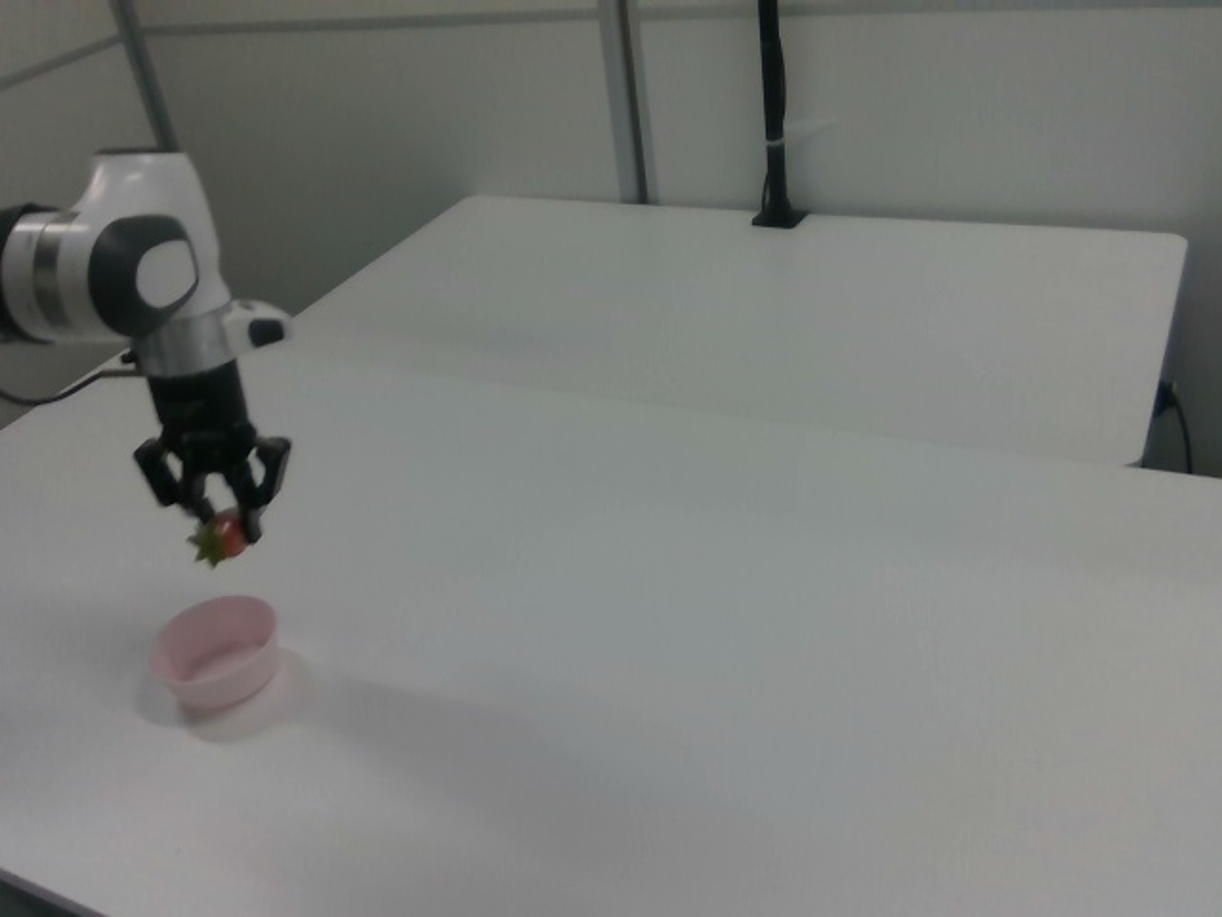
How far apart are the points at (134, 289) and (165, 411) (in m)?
0.164
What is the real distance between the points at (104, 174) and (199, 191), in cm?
7.7
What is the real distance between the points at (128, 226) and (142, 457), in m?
0.256
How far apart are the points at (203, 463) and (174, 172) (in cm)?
25.8
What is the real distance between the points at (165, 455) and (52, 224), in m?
0.259
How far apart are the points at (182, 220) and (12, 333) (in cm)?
15.1
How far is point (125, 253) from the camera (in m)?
0.834
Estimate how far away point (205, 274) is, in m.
0.945
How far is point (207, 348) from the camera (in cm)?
95.7
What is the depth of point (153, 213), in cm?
87.9
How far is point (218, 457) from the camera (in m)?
1.012
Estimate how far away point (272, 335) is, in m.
1.002
